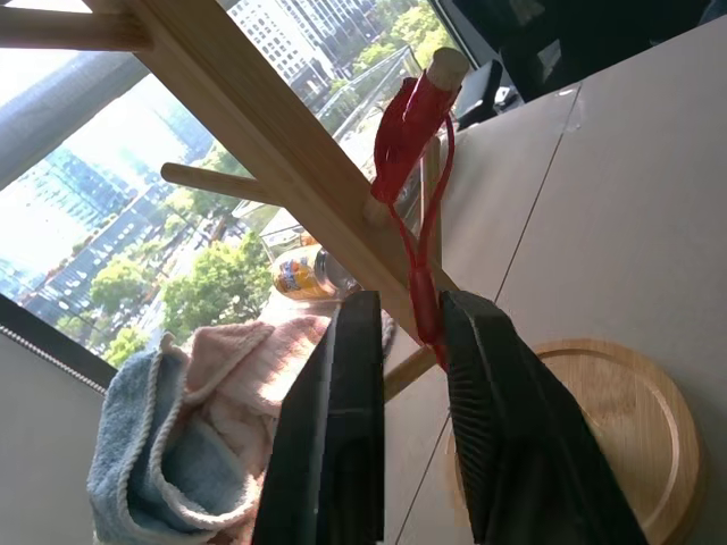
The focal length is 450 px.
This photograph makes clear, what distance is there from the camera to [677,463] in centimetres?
19.2

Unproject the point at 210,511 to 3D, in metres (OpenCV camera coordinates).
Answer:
(-0.094, 0.147, 0.273)

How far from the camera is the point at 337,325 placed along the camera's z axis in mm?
84

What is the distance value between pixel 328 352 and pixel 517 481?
3.4 centimetres

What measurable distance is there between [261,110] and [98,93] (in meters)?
0.758

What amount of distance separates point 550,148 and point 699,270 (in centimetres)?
25.6

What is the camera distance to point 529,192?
444mm

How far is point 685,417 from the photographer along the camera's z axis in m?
0.201

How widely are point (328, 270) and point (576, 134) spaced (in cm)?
29.6

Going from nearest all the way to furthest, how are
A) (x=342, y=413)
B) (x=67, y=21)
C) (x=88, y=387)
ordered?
(x=342, y=413), (x=67, y=21), (x=88, y=387)

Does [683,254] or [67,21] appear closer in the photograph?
[67,21]

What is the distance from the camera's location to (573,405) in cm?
6.5

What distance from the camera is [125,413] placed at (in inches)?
10.90

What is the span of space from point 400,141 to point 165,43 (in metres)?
0.102

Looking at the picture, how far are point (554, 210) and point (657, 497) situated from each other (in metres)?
0.260

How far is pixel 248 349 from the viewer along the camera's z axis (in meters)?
0.380

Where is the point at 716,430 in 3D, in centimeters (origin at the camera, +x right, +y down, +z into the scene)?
(16.1, 7.1, 20.1)

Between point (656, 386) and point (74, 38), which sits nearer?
point (74, 38)

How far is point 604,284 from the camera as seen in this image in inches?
11.81

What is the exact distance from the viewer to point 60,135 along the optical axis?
0.745m

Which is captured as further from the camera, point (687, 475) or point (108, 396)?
point (108, 396)

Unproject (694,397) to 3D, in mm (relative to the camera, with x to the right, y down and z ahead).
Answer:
(163, 61, 217)

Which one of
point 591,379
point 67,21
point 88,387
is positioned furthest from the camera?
point 88,387
